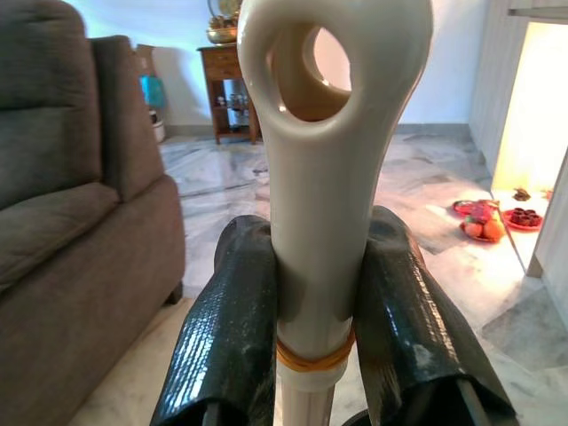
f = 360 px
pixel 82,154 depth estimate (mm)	889
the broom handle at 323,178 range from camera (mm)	64
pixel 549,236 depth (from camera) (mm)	1167
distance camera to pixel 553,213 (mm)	1150
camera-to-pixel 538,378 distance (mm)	948
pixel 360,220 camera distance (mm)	71
